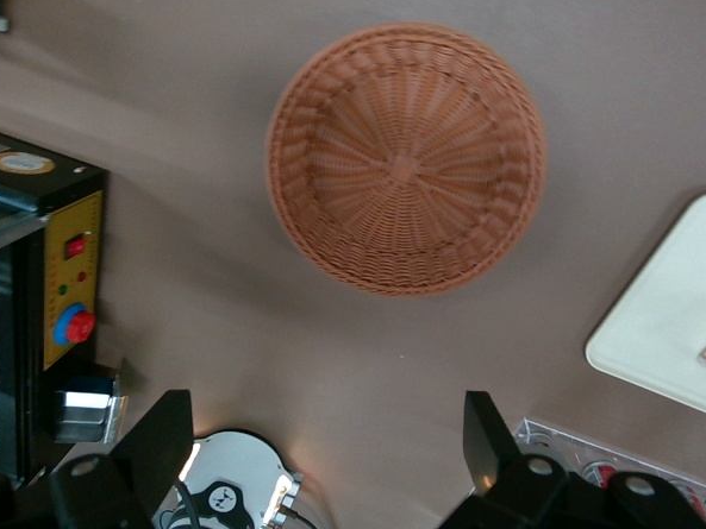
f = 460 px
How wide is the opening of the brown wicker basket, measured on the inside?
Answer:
10.8 in
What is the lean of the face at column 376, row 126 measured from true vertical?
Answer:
88°
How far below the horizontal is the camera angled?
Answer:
63°
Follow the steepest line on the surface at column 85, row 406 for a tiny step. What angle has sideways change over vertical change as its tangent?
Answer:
67°
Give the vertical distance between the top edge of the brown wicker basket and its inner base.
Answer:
1.8 in
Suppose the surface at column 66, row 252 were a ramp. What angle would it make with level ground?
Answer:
88°
